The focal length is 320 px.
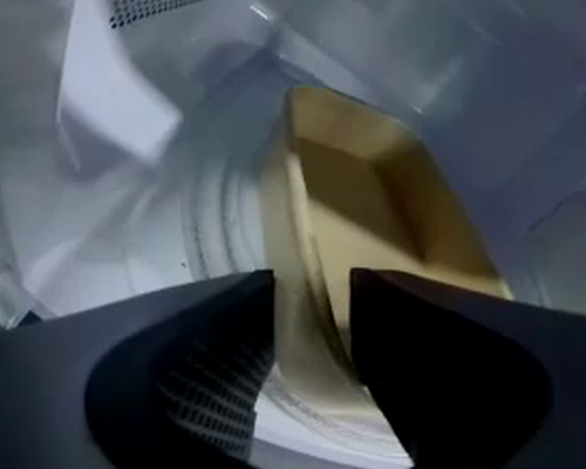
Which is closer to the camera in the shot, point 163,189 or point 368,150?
point 163,189

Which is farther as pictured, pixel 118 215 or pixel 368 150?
pixel 368 150

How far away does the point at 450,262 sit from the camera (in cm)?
16.0

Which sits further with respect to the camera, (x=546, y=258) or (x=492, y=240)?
(x=492, y=240)

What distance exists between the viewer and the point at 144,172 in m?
0.15

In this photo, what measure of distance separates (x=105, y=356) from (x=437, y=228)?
15.6cm

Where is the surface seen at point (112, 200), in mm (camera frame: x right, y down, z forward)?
(-79, -11, 134)

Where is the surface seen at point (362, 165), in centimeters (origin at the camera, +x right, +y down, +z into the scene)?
(4.2, -4.0, 19.1)

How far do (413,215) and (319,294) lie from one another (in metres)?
0.10

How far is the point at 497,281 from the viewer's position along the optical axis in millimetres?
147

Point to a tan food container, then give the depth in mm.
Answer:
(381, 193), 187 mm

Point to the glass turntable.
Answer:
[197, 217]

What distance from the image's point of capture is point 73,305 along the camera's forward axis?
11.5 cm

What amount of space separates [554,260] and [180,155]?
0.27m

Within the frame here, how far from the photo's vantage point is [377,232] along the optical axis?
16.9cm

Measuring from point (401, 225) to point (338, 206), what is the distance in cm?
4.2

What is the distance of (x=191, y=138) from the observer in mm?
170

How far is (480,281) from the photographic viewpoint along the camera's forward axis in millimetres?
151

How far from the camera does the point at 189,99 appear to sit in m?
0.17
